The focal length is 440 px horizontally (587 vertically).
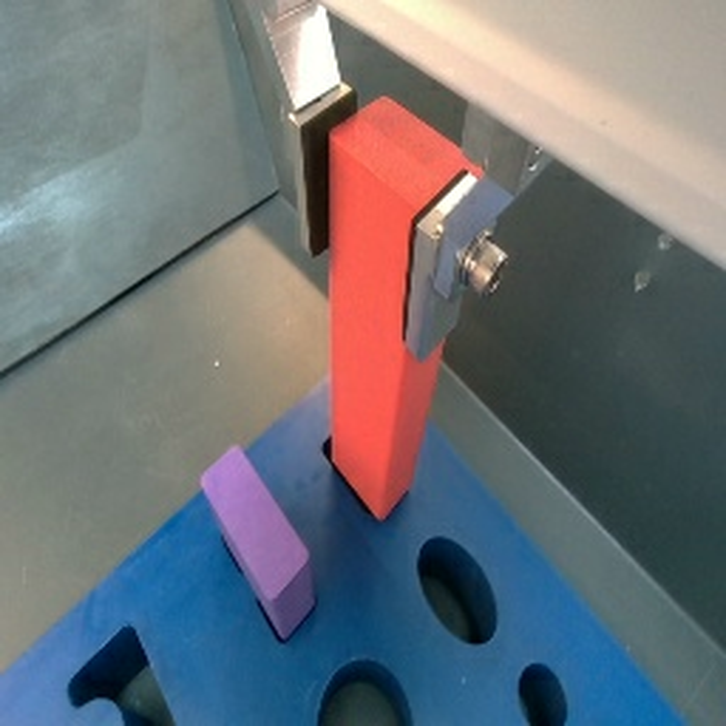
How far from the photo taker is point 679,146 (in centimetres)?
6.1

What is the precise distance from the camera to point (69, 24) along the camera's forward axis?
13.78 inches

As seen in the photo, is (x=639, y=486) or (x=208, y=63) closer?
(x=639, y=486)

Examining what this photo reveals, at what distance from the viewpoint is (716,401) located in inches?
9.15

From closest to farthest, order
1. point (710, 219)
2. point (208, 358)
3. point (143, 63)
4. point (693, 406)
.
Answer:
point (710, 219)
point (693, 406)
point (208, 358)
point (143, 63)

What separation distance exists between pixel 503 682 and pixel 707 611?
0.151 m

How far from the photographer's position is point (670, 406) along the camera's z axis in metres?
0.248

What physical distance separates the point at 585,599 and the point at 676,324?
0.135 metres

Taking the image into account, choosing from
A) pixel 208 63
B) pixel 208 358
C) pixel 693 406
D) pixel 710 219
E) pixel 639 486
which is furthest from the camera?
pixel 208 63

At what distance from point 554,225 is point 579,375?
2.89 inches

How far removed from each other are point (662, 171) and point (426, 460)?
0.204 m

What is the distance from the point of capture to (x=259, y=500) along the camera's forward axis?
18.9cm

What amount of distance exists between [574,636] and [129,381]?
12.42 inches

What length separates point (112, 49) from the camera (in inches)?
14.35

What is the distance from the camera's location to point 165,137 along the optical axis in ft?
1.264

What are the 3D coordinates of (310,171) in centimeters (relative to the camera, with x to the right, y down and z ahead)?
(-1.3, -4.4, 13.4)

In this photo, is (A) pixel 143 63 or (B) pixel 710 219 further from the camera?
(A) pixel 143 63

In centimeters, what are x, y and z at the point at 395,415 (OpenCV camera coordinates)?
(1.6, 1.5, 16.9)

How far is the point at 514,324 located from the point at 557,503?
3.79 inches

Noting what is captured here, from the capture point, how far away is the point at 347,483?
24.8 cm

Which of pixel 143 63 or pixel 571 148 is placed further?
pixel 143 63

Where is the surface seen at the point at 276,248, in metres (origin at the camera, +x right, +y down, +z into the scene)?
(-0.072, -0.079, 0.404)

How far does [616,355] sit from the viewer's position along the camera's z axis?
26.1 centimetres
